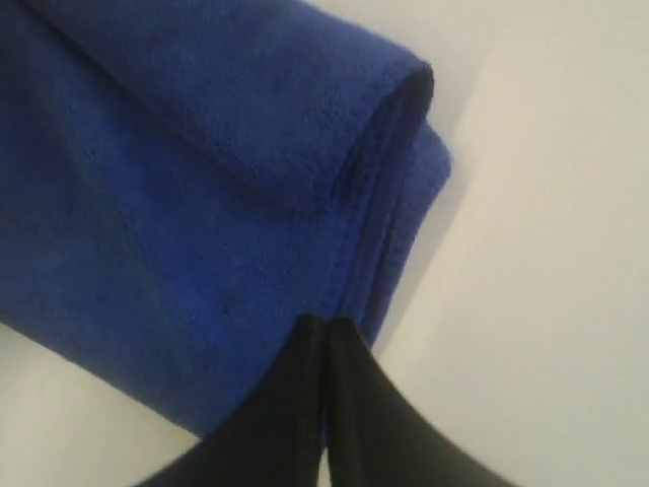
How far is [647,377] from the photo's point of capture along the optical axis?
0.156 metres

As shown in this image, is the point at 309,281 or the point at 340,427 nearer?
the point at 340,427

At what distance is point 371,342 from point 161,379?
0.071 m

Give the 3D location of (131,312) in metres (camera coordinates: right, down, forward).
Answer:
(-0.065, 0.031, 0.171)

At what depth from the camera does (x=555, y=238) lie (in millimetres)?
162

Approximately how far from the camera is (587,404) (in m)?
0.159

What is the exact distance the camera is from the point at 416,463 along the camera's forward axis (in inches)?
2.50

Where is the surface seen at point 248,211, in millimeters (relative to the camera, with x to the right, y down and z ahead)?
(-25, -3, 171)

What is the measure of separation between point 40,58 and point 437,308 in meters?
0.167

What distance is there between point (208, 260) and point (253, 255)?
0.052ft

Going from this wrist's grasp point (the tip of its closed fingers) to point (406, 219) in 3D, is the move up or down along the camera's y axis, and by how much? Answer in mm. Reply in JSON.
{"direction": "up", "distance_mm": 32}

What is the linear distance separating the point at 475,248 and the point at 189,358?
10.1 cm

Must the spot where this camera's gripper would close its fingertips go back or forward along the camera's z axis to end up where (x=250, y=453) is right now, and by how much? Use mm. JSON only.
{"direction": "back", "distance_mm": 55}

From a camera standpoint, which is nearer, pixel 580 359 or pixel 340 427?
pixel 340 427

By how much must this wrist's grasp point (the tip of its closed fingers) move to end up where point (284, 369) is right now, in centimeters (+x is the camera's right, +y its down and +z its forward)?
(-0.6, -0.5, -3.1)

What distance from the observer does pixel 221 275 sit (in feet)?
0.556

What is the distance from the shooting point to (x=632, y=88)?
0.161m

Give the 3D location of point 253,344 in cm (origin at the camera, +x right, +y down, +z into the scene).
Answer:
(-2.3, 4.0, 16.3)

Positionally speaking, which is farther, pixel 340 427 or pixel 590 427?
pixel 590 427

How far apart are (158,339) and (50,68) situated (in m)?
0.105

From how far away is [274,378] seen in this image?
0.284ft

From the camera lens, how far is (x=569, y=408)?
15.9 cm

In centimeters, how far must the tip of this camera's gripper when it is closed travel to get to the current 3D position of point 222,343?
5.5

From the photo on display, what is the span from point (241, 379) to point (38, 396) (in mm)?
85

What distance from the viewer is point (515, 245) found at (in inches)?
6.46
